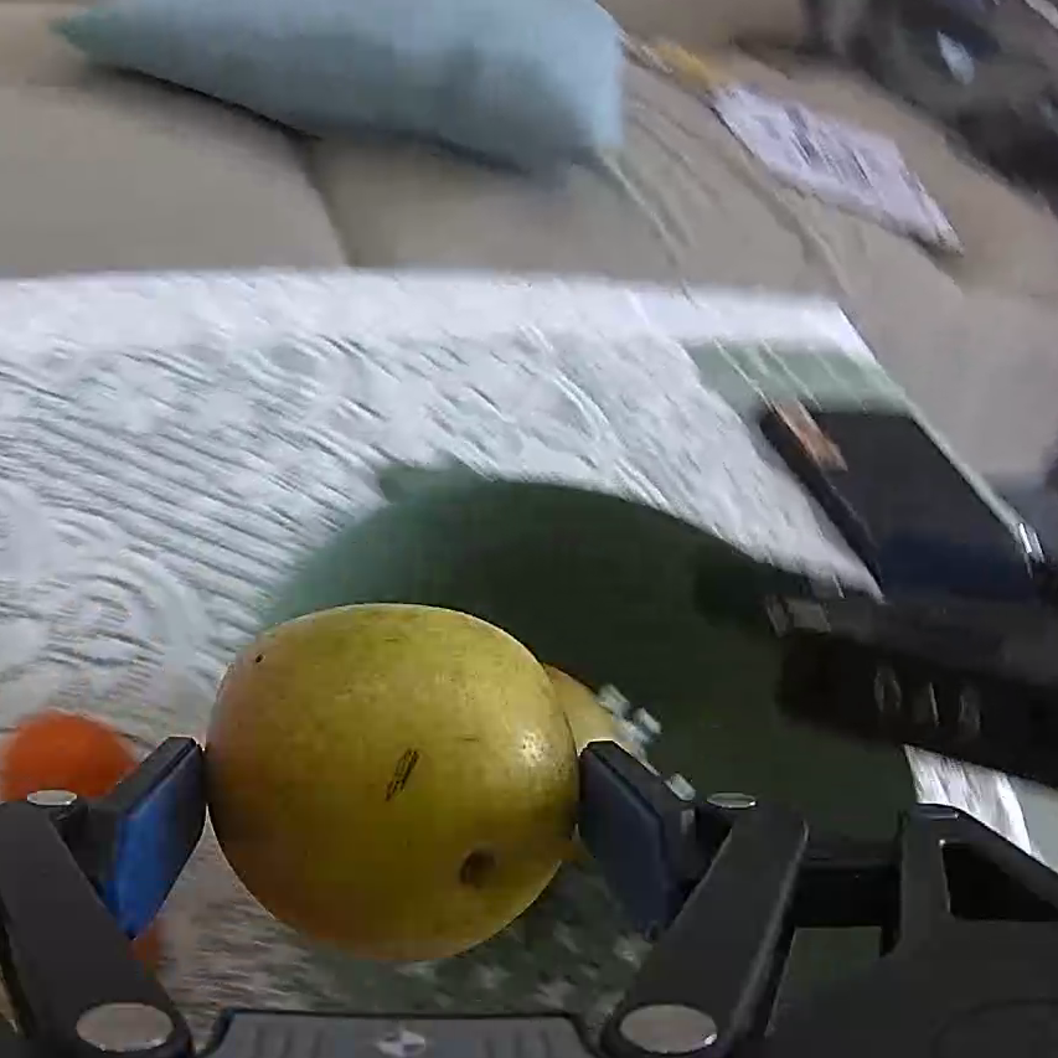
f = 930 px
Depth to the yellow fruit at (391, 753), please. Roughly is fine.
Around 5 in.
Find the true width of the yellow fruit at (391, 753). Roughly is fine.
Around 2 in.
